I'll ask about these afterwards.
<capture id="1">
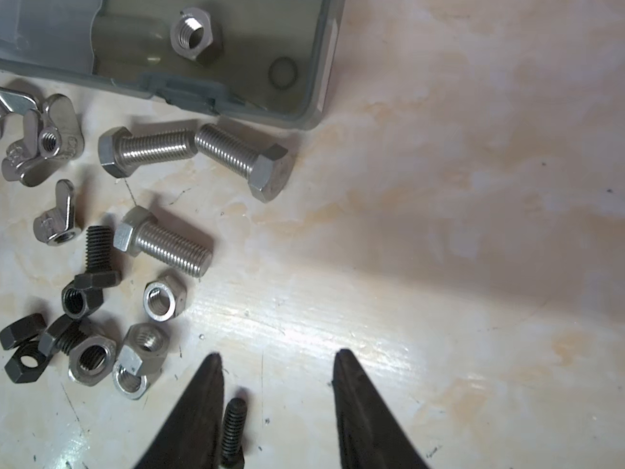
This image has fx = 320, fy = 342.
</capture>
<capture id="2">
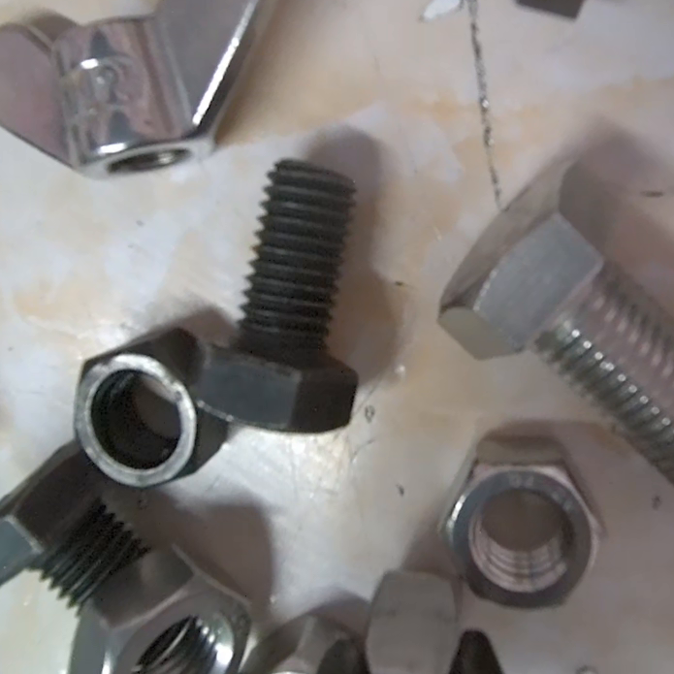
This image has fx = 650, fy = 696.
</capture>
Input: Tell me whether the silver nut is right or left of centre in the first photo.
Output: left
